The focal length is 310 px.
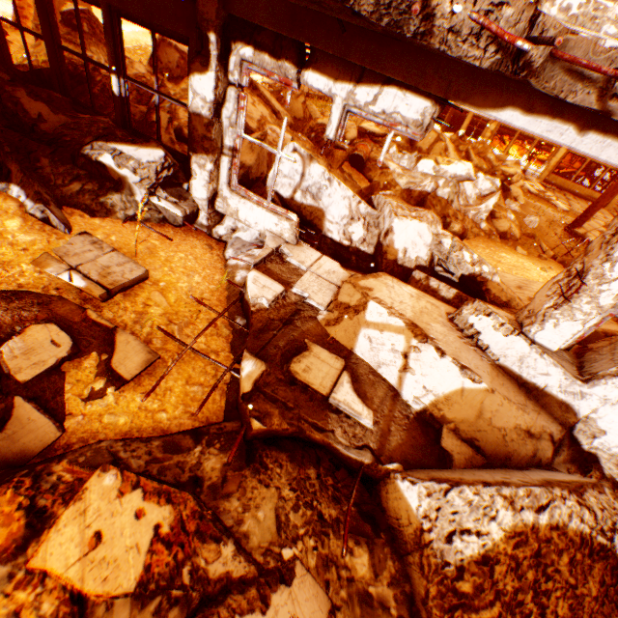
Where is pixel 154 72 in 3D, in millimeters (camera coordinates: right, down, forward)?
(-2159, -3310, 4332)

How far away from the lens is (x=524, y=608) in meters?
2.04

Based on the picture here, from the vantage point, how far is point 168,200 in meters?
4.80

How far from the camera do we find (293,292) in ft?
13.3

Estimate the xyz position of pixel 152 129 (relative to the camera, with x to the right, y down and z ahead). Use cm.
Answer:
(-264, -301, 520)

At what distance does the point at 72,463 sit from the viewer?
2.35m

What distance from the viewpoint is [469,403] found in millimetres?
3223

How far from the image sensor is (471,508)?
2207 mm

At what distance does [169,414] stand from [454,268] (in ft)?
16.5

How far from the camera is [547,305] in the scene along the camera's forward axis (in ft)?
11.5

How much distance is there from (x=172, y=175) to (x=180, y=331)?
2.48m

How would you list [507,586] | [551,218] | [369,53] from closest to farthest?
[507,586]
[369,53]
[551,218]

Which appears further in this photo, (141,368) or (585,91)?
(141,368)

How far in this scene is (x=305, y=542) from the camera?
2.31 metres

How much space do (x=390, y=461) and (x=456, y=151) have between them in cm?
1349

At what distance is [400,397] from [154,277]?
3350 millimetres

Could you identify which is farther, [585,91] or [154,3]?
[154,3]

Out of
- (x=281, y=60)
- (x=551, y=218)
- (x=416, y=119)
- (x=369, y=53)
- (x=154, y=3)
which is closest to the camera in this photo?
(x=369, y=53)

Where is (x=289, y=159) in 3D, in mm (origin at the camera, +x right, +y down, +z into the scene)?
(-265, -1995, 4133)

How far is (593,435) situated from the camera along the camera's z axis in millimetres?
3281

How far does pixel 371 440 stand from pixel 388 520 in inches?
25.1

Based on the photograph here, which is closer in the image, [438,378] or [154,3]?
[438,378]

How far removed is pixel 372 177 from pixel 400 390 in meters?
8.46
